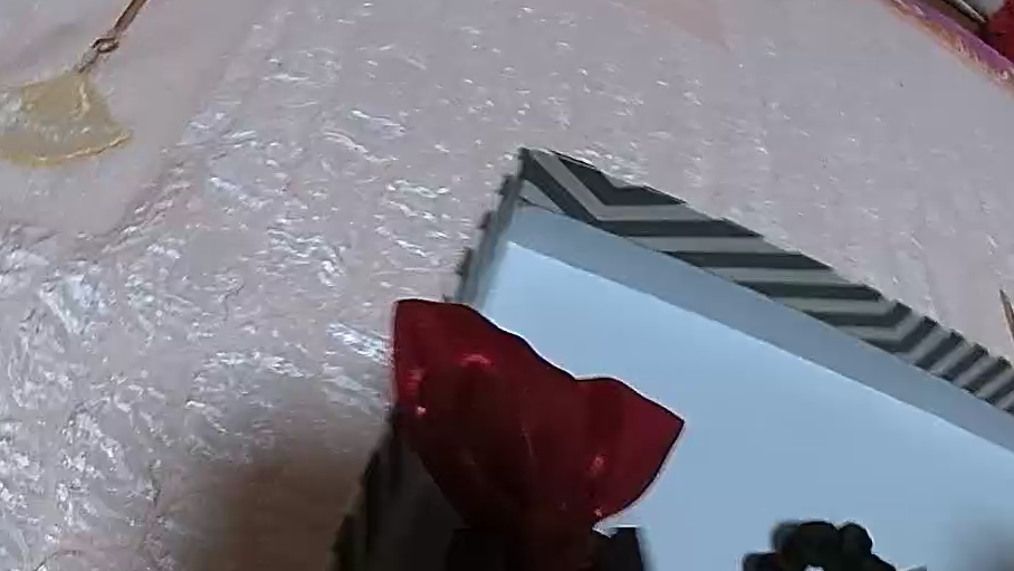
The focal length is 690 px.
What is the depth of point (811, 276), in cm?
17.1
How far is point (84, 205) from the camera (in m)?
0.160
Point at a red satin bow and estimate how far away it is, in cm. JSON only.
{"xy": [536, 453], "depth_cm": 11.7}
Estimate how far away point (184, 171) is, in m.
0.174
